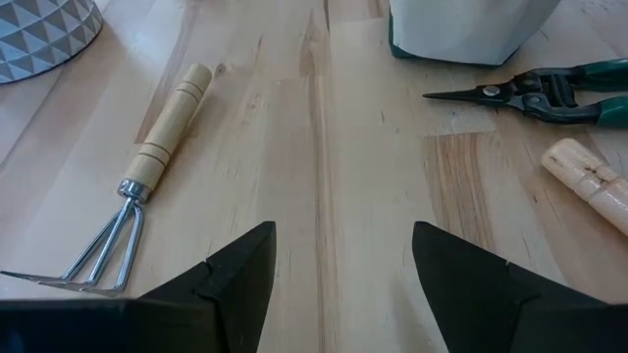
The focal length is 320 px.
Q1. Find which of the wooden handle near [570, 161] and the white patterned plant pot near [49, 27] is closer to the robot's fingertips.
A1. The wooden handle

